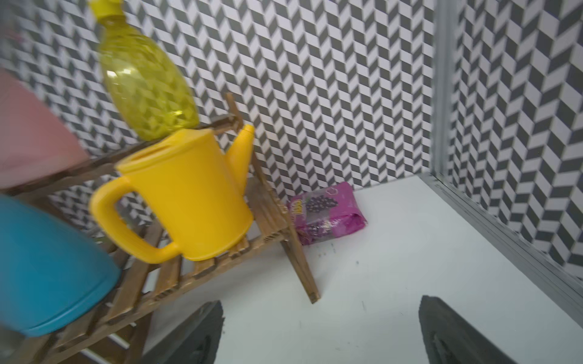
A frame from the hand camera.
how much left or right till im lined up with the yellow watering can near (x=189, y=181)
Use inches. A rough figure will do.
Left by 5 in
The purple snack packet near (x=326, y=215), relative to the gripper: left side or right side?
Right
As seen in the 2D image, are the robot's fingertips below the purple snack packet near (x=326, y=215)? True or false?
True
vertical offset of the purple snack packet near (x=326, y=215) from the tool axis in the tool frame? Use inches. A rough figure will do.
Down by 6 in
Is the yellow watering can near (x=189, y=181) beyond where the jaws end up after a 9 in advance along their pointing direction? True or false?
False
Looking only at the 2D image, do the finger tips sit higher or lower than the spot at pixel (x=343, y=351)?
Higher
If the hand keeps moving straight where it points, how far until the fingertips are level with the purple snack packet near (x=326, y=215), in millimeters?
291 mm
